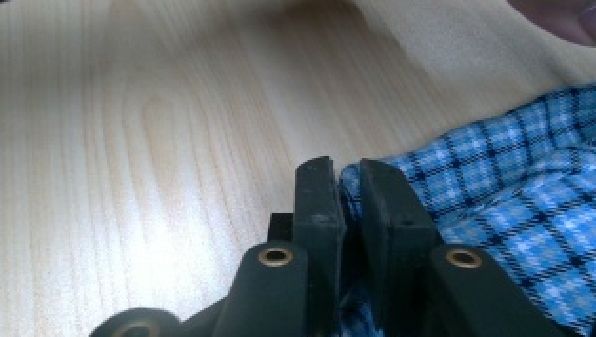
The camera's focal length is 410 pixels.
Tell me: pixel 576,107 or pixel 305,16, which is nearer the camera?
pixel 576,107
How distant is pixel 576,107 from pixel 219,212 in cm?
10.6 cm
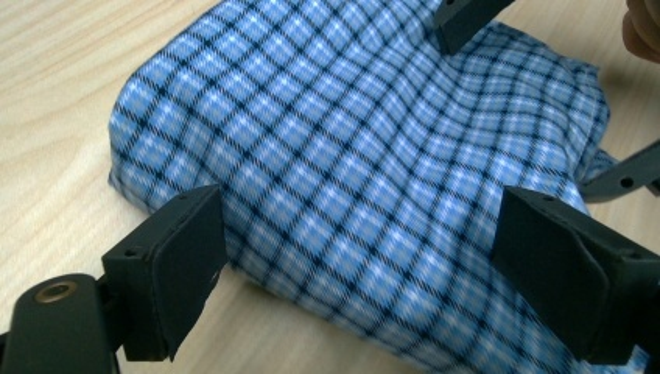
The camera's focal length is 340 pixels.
Tell me: pixel 293,194 or pixel 150,315, which is nearer the camera?
pixel 150,315
How distant is pixel 335,314 from pixel 293,194 in cm?
3.7 cm
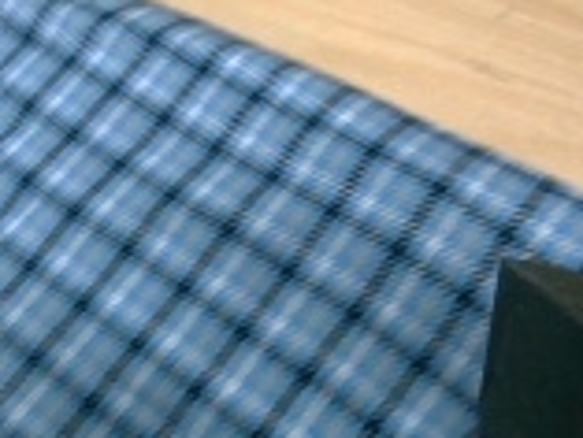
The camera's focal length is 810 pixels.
Tell me: pixel 120,265 or pixel 506,24, which is nearer the camera?
pixel 120,265
How distant is pixel 102,387 from pixel 347,165 in cm?
4.9 cm
